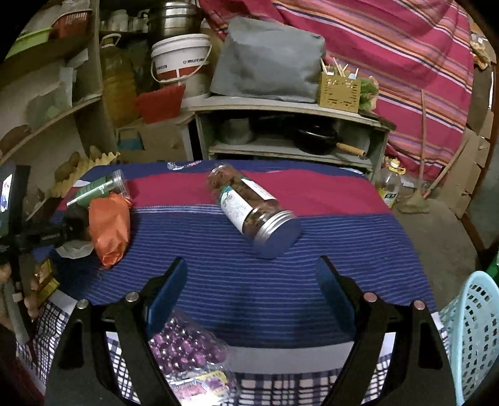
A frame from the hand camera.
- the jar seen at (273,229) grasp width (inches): 2.1
